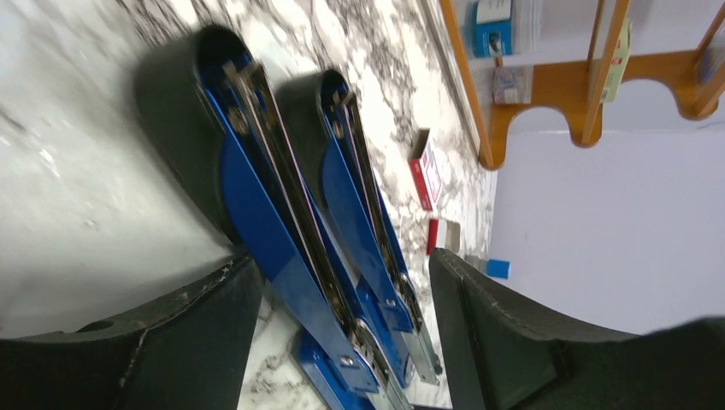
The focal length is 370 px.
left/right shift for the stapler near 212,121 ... 3 cm to the left
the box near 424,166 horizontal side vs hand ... right
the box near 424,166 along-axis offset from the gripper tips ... 15 cm
